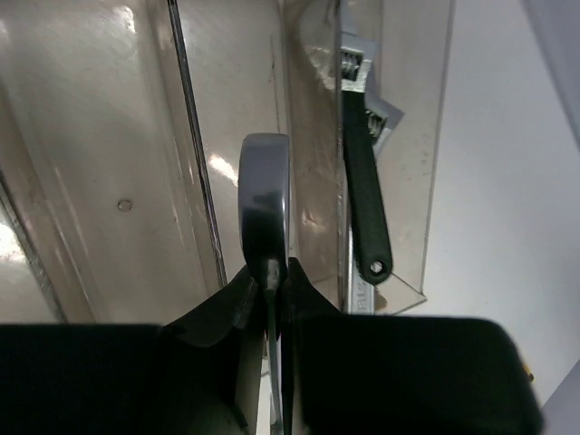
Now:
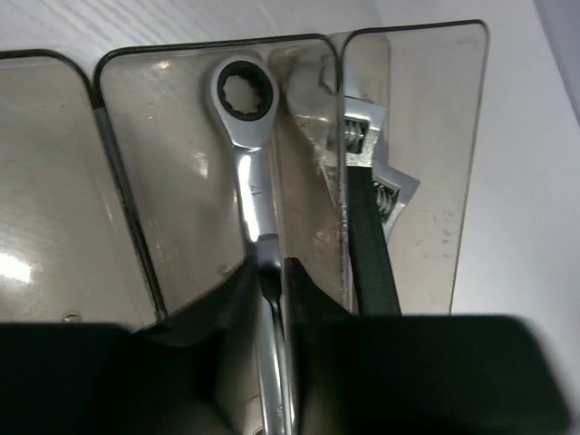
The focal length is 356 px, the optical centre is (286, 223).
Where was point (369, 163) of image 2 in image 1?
[362, 89]
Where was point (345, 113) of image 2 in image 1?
[343, 47]
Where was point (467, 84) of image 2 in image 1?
[450, 40]
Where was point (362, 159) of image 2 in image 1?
[357, 85]
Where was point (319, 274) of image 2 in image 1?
[319, 180]
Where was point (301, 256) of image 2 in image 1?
[305, 170]
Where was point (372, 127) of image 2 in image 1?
[365, 59]
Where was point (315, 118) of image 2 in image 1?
[320, 49]
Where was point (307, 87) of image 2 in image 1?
[315, 24]
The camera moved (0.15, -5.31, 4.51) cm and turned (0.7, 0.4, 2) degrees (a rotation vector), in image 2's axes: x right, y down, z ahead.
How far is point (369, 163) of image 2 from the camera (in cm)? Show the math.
Match in image 1: (362, 89)
Lens distortion: small
Without the rotation = (362, 89) rotated by (-0.7, -0.4, -2) degrees = (354, 92)
Disparity in y = 92 - 163 = -71 px
Pixels from centre = 92 - 223 = -131 px
Depth = (focal length · move down - pixels from centre · move ahead) / disparity = (356 · (-5.31) - (-131) · 4.51) / (-71) = (-1890.36 - (-590.81)) / (-71) = -1299.55 / (-71) = 18.3 cm
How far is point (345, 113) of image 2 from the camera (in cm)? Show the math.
Match in image 1: (343, 47)
Lens distortion: small
Without the rotation = (343, 47) rotated by (-0.7, -0.4, -2) degrees = (334, 51)
Disparity in y = 51 - 113 = -62 px
Pixels from centre = 51 - 223 = -172 px
Depth = (focal length · move down - pixels from centre · move ahead) / disparity = (356 · (-5.31) - (-172) · 4.51) / (-62) = (-1890.36 - (-775.72)) / (-62) = -1114.64 / (-62) = 18.0 cm
